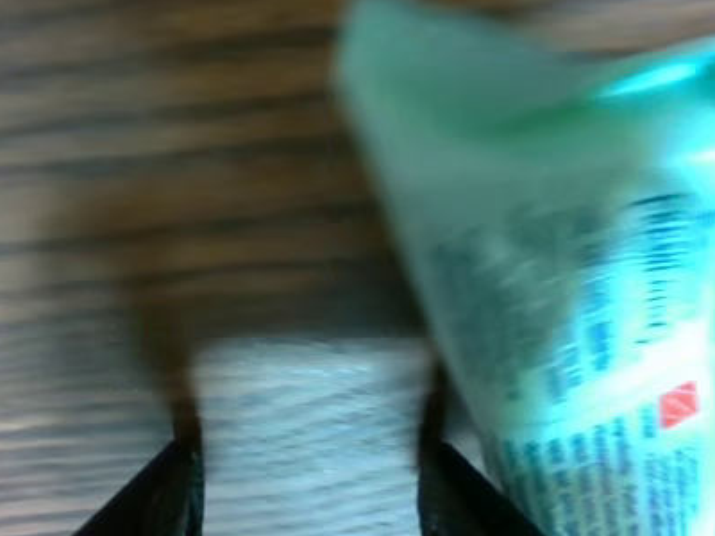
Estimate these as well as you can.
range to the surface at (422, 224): 7.5 cm
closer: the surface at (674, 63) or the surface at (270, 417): the surface at (674, 63)
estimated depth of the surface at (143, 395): 8.8 cm
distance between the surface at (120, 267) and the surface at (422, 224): 4.2 cm
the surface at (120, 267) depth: 7.8 cm
